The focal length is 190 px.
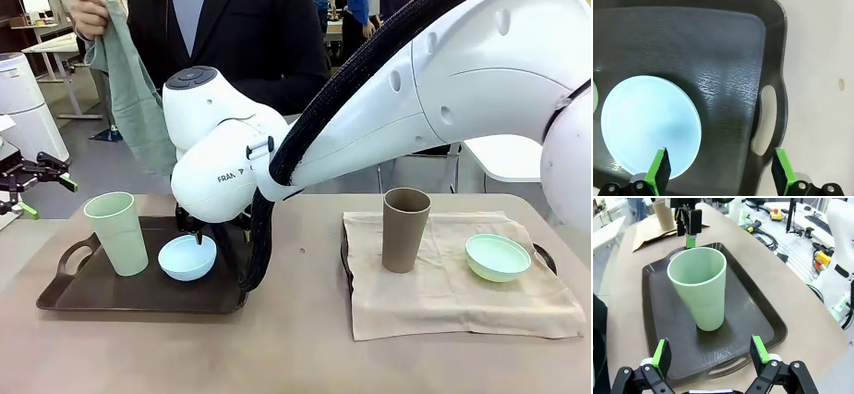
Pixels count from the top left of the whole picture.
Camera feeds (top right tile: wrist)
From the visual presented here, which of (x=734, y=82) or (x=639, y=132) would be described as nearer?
(x=639, y=132)

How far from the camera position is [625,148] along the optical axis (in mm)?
191

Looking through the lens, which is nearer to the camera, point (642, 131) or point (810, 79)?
point (642, 131)

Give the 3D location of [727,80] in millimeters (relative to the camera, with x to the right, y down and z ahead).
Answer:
(5, -21, 230)

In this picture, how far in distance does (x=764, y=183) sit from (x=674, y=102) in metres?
0.172

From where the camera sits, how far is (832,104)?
23.4 cm

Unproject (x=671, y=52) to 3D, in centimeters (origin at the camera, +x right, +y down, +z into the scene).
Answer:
(-6.4, -5.7, 22.8)

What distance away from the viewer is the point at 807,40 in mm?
225

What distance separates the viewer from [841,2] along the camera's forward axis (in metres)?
0.215

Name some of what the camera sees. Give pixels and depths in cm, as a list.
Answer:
- dark tray (721,46): 22.5 cm
- light blue bowl (652,125): 19.1 cm

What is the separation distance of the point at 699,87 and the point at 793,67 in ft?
0.394

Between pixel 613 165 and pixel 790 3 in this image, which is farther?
pixel 613 165

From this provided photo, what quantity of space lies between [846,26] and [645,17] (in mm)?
276

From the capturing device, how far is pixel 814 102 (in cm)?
23.4

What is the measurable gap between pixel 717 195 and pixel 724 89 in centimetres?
15.1

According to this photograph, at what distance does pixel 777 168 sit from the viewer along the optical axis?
4.73 inches

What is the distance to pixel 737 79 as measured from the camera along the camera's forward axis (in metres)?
0.230

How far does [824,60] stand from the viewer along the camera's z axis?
227 mm
